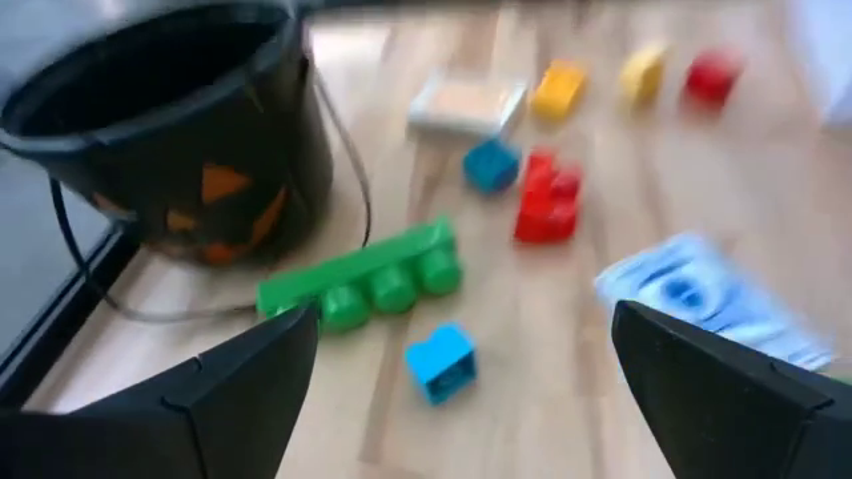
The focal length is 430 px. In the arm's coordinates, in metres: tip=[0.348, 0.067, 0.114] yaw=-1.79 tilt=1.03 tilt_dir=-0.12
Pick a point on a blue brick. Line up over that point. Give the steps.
Blue brick: pixel (439, 358)
Where the gripper would land: (499, 452)
Gap right in the picture ~ -0.025 m
Gap up in the picture ~ 0.038 m
Picture right, in the arm's axes = (cos(yaw), sin(yaw)) = (cos(-1.79), sin(-1.79)) = (-0.217, -0.976)
Picture up, in the arm's axes = (-sin(yaw), cos(yaw)) = (0.976, -0.217)
Move = gap right * picture right + gap up * picture up = -0.025 * (-0.217, -0.976) + 0.038 * (0.976, -0.217) = (0.043, 0.016) m
Target = tip + move = (0.348, 0.067) + (0.043, 0.016) = (0.391, 0.083) m
Length of the move = sqrt(0.043**2 + 0.016**2) = 0.046 m
Already lined up (within 0.02 m)? 0.046 >= 0.02, so no
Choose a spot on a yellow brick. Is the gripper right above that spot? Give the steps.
Yellow brick: pixel (561, 87)
Where the gripper would land: (499, 452)
Gap right in the picture ~ 0.084 m
Gap up in the picture ~ 0.288 m
Picture right, in the arm's axes = (cos(yaw), sin(yaw)) = (cos(-1.79), sin(-1.79)) = (-0.217, -0.976)
Picture up, in the arm's axes = (-sin(yaw), cos(yaw)) = (0.976, -0.217)
Move = gap right * picture right + gap up * picture up = 0.084 * (-0.217, -0.976) + 0.288 * (0.976, -0.217) = (0.263, -0.144) m
Target = tip + move = (0.348, 0.067) + (0.263, -0.144) = (0.611, -0.077) m
Length of the move = sqrt(0.263**2 + (-0.144)**2) = 0.300 m
Lined up (within 0.02 m)? 0.300 >= 0.02, so no
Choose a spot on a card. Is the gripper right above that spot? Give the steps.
Card: pixel (679, 277)
Where the gripper would land: (499, 452)
Gap right in the picture ~ 0.111 m
Gap up in the picture ~ 0.083 m
Picture right, in the arm's axes = (cos(yaw), sin(yaw)) = (cos(-1.79), sin(-1.79)) = (-0.217, -0.976)
Picture up, in the arm's axes = (-sin(yaw), cos(yaw)) = (0.976, -0.217)
Move = gap right * picture right + gap up * picture up = 0.111 * (-0.217, -0.976) + 0.083 * (0.976, -0.217) = (0.057, -0.126) m
Target = tip + move = (0.348, 0.067) + (0.057, -0.126) = (0.405, -0.059) m
Length of the move = sqrt(0.057**2 + (-0.126)**2) = 0.138 m
Lined up (within 0.02 m)? 0.138 >= 0.02, so no
